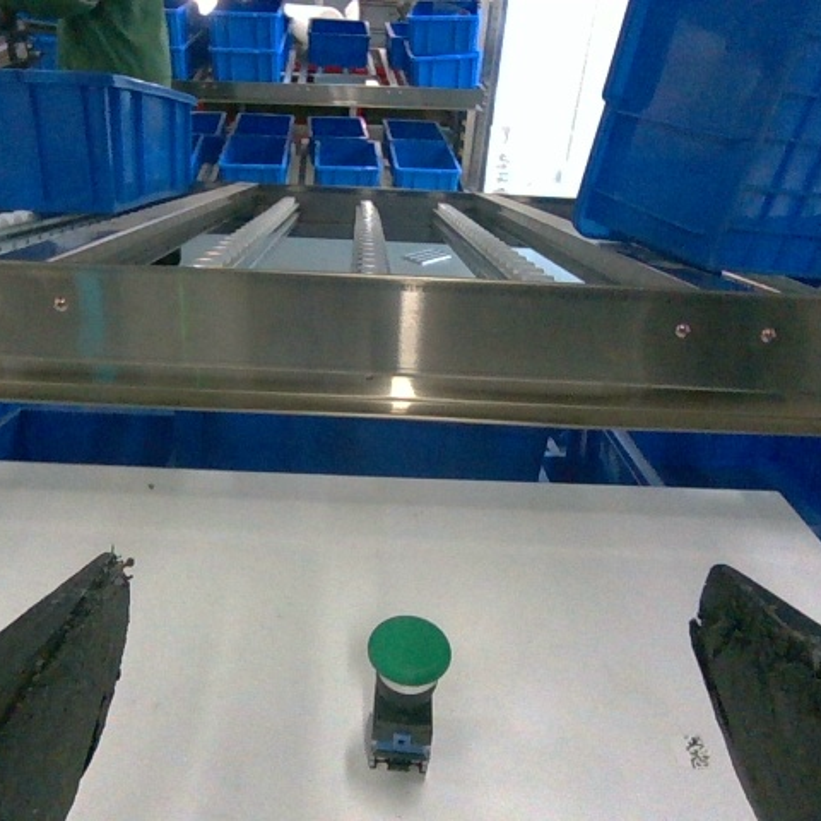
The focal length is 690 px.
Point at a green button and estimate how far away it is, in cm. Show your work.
Position in the image: (409, 649)
Endpoints: (368, 651), (450, 651)
Apparent size = 450 − 368 = 82 px
True size ≈ 3.7 cm
Depth = focal length × true size ÷ apparent size = 690 × 3.7 ÷ 82 = 31.1 cm
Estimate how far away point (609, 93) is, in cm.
58.4
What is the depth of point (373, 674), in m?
0.389
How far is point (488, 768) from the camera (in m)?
0.342
